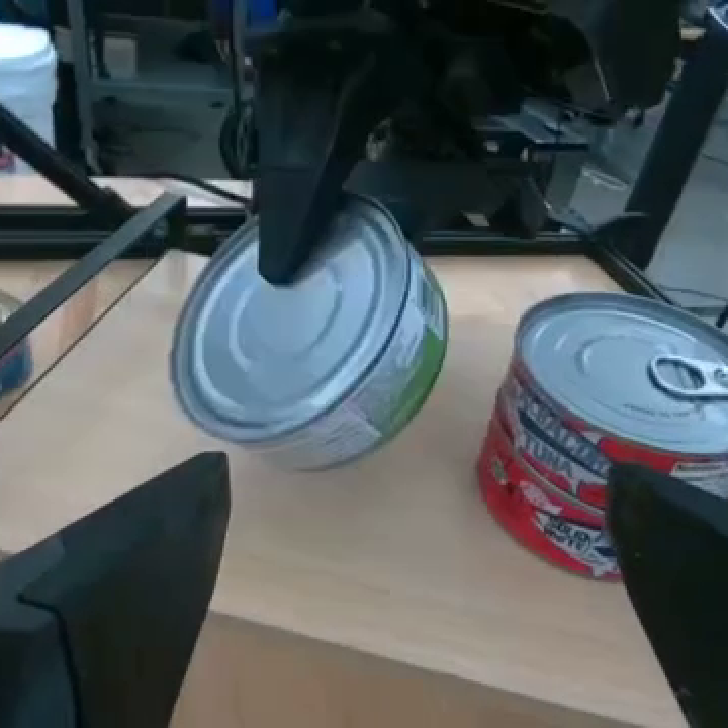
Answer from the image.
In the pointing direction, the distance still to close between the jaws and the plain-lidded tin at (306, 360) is 3.0 inches.
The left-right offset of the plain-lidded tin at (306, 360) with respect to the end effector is 1.0 inches to the left.
